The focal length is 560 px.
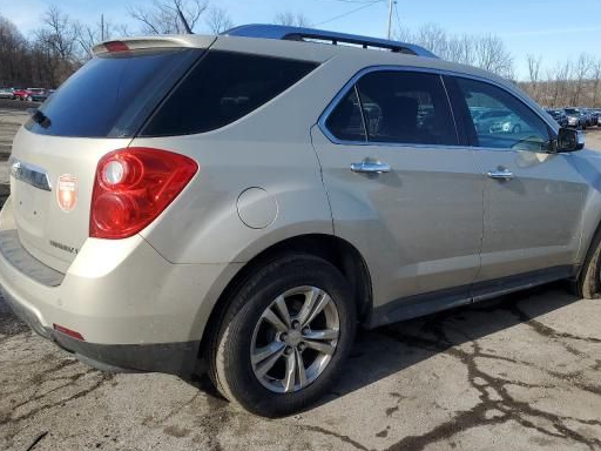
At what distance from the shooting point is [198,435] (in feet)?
8.94

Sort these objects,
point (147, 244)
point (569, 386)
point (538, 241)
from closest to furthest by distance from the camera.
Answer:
point (147, 244)
point (569, 386)
point (538, 241)

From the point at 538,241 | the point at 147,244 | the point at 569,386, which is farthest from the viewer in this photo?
the point at 538,241

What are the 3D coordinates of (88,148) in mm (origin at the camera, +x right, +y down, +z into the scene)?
(-913, -333, 2450)

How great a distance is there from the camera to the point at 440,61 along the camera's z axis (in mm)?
3568

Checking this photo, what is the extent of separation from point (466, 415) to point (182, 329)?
1551mm

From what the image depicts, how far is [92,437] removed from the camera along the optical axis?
2.71 metres

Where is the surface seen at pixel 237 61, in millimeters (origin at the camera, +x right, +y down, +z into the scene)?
(-302, -791, 2701)

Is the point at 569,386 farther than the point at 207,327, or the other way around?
the point at 569,386

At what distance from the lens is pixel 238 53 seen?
2719 mm

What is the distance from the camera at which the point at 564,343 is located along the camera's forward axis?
12.6 feet

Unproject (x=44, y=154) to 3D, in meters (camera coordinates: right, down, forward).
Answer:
(-1.22, -0.34, 2.72)

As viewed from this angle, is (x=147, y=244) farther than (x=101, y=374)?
No

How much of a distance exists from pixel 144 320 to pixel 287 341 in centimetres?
74

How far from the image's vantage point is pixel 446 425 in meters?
2.83

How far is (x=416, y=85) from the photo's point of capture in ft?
11.1

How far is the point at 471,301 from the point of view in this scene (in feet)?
12.0

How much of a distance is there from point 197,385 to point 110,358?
849mm

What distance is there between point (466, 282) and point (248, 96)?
6.16 feet

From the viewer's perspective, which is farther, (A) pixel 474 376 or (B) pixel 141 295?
(A) pixel 474 376

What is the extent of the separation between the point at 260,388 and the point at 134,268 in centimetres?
89

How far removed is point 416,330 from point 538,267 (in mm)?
1011

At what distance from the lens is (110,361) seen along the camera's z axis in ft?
7.99
